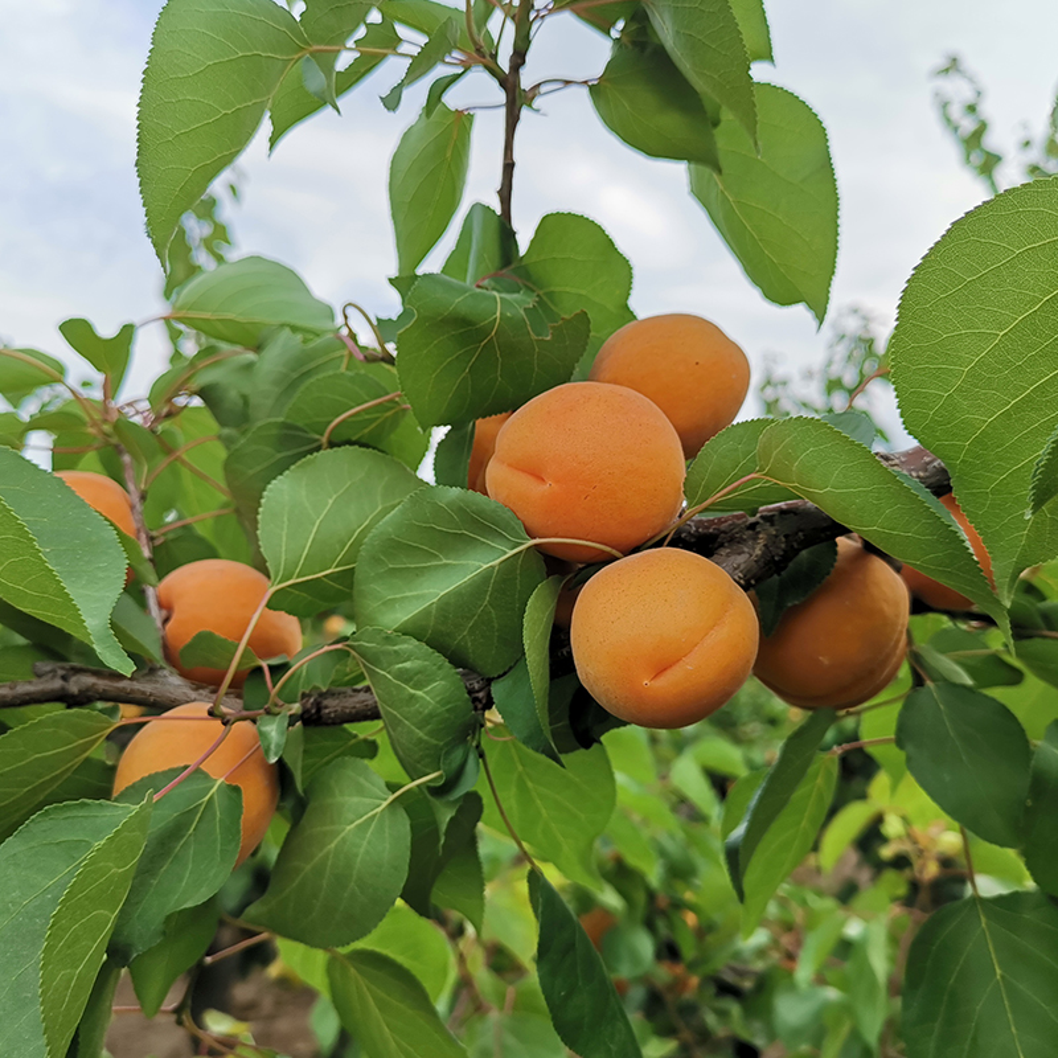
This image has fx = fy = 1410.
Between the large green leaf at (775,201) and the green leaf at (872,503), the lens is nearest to the green leaf.
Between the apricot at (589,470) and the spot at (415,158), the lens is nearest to the apricot at (589,470).
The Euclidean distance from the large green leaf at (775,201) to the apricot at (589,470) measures 134 mm.
